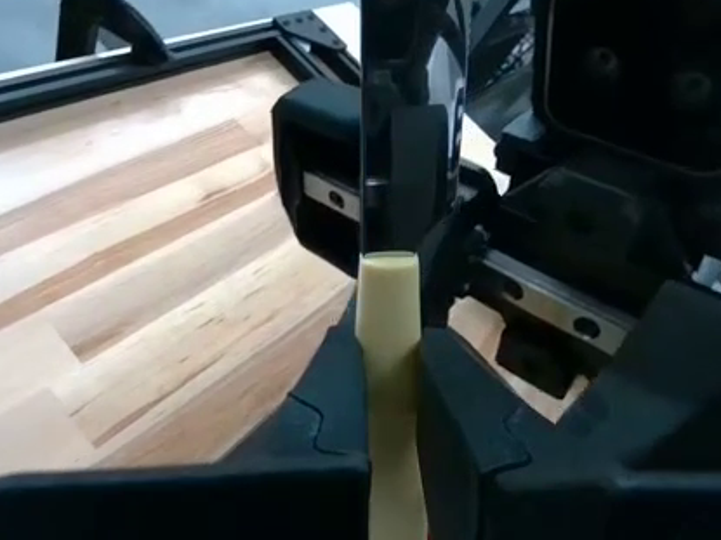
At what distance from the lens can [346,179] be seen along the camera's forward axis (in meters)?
0.17

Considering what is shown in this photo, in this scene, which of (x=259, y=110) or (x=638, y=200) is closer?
(x=638, y=200)

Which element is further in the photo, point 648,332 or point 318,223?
point 318,223

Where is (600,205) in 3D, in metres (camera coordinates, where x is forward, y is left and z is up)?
(0.134, -0.057, 0.015)

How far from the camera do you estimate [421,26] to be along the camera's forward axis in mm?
91

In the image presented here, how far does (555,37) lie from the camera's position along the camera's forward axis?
121mm

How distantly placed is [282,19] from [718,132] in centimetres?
53.5

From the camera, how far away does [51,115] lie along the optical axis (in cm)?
41.3

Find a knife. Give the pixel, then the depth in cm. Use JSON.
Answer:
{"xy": [390, 322], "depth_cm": 9.7}

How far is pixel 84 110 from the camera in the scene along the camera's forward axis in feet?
1.41

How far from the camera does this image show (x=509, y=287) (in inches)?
5.90

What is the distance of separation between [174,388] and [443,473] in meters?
0.30

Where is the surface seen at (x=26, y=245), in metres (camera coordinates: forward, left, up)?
(0.353, 0.213, 0.016)

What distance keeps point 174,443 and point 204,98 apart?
12.01 inches

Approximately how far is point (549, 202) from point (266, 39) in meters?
0.49

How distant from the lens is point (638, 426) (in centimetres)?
10.3

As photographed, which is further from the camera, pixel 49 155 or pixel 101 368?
pixel 49 155

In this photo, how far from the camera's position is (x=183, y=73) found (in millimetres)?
500
